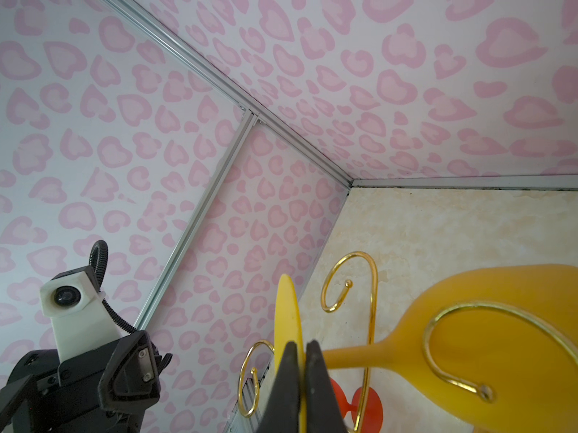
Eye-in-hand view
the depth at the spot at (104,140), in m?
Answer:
0.617m
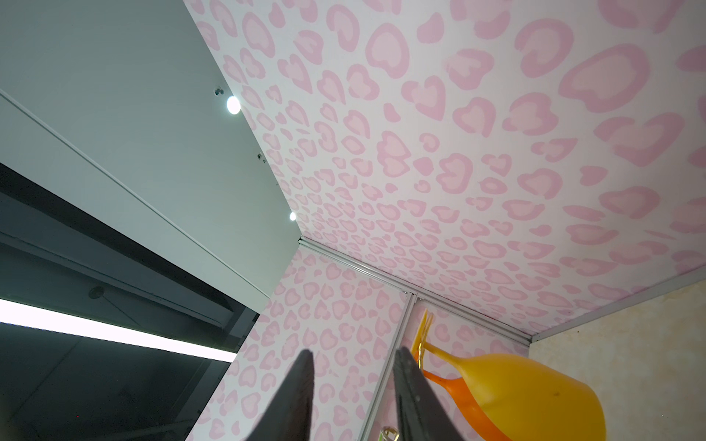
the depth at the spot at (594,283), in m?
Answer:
0.515m
